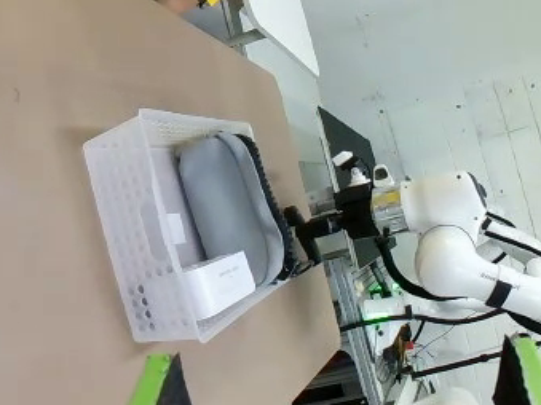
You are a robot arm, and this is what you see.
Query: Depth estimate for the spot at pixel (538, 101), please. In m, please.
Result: About 3.245 meters from the camera.
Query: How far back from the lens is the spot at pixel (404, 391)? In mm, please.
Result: It's roughly 2269 millimeters from the lens.
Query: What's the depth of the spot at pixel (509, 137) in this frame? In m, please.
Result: It's 3.322 meters away.
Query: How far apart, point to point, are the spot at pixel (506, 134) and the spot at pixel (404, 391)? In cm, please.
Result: Somewhere around 183.8 centimeters.
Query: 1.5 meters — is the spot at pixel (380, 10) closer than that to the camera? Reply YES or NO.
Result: NO
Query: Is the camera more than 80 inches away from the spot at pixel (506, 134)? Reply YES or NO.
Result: YES
